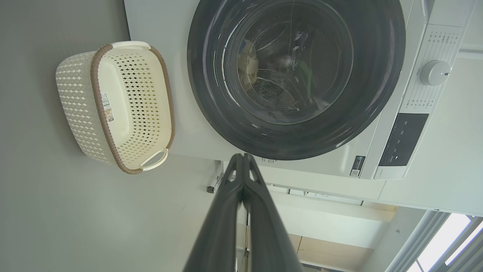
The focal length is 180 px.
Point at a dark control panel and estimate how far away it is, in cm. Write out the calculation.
Pixel: (403, 139)
Endpoints: (392, 166), (413, 113)
Apparent size = sqrt((413 - 392)^2 + (166 - 113)^2) = 57 px
Real size ≈ 14.4 cm
Distance from the camera = focal length * real size / apparent size = 180 * 14.4 / 57 = 45.5 cm
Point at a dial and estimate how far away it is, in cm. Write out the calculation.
Pixel: (434, 72)
Endpoints: (432, 85), (437, 59)
Apparent size = sqrt((437 - 432)^2 + (85 - 59)^2) = 26 px
Real size ≈ 5.5 cm
Distance from the camera = focal length * real size / apparent size = 180 * 5.5 / 26 = 38.1 cm
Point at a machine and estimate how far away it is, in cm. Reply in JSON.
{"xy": [188, 128], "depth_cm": 55.1}
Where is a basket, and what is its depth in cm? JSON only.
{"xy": [79, 109], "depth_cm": 31.4}
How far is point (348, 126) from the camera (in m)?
0.42
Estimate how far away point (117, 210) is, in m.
0.54
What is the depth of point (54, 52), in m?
0.34
